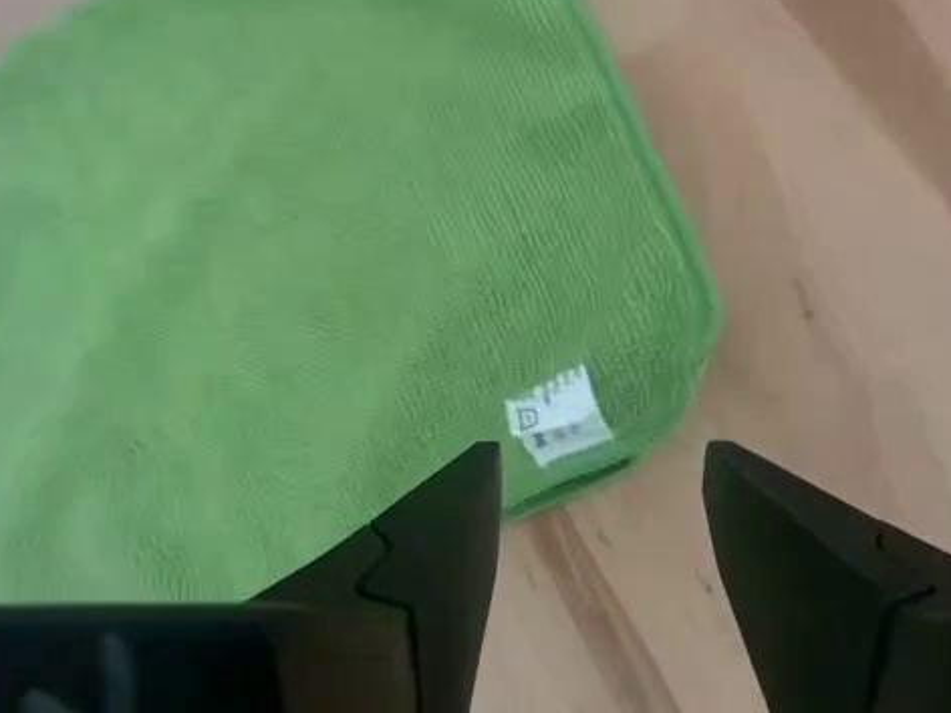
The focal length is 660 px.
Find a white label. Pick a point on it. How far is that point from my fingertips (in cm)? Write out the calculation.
Where the fingertips would meet: at (613, 466), depth ≈ 10.9 cm
White label: at (561, 415), depth ≈ 17.5 cm
Ahead = object depth − fingertip depth = 17.5 − 10.9 = 6.6 cm
Right of the fingertips ≈ -0.8 cm
Down from the fingertips ≈ -0.2 cm
Total distance = √(ahead² + right² + down²) = √(6.6² + (-0.8)² + (-0.2)²) = 6.7 cm
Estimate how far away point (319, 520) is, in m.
0.184
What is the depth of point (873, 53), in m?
0.174
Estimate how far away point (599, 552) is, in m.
0.175
